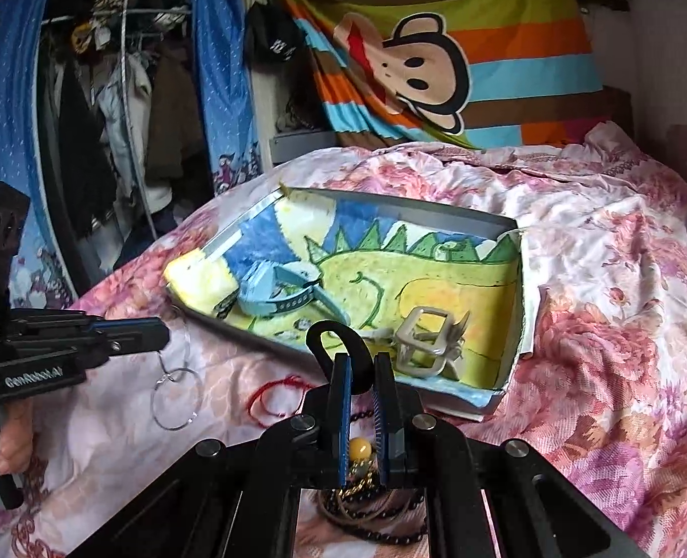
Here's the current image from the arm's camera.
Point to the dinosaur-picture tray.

(403, 210)

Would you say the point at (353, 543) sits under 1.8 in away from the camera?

No

